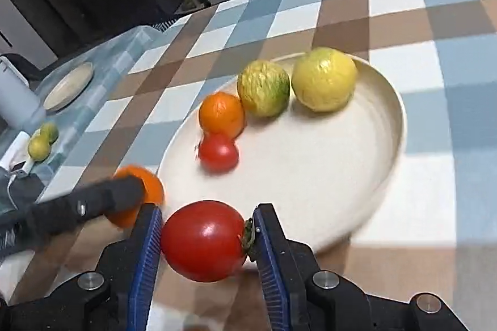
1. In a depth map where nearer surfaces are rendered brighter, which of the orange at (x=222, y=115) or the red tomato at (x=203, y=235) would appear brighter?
the red tomato
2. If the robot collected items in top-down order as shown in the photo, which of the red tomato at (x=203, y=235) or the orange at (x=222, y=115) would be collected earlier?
the orange
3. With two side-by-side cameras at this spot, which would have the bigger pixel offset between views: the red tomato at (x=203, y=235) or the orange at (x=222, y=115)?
the red tomato
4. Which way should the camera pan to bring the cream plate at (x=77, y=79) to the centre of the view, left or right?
left
